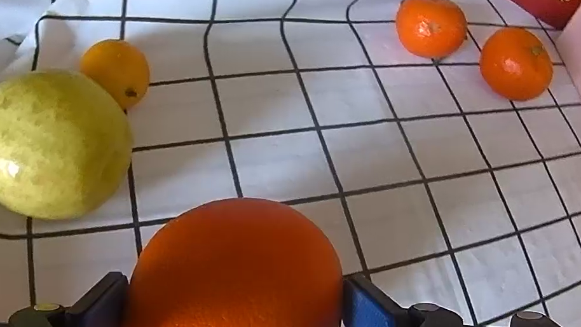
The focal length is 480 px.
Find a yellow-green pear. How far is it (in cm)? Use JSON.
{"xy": [51, 146], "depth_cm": 16.0}
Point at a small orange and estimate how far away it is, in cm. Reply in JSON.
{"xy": [116, 70], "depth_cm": 21.3}
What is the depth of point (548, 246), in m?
0.218
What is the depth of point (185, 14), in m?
0.243
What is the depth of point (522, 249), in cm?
21.6
